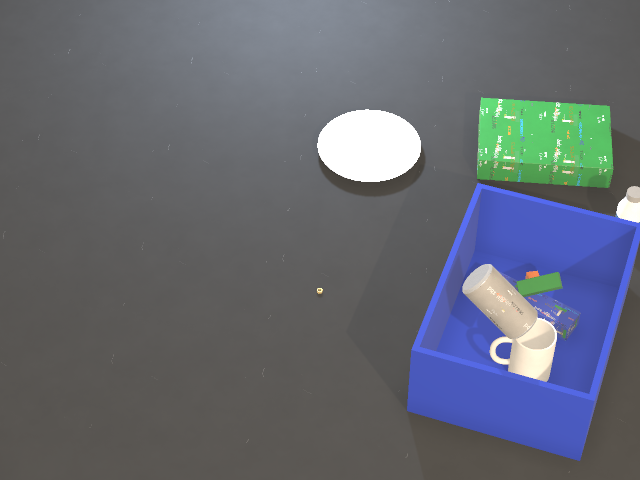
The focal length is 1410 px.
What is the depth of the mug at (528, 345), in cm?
234.2
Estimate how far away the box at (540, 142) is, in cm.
274.6
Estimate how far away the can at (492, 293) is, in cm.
232.7
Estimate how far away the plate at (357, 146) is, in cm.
282.0
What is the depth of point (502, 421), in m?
2.33
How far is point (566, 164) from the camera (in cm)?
272.0
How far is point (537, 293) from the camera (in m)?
2.50
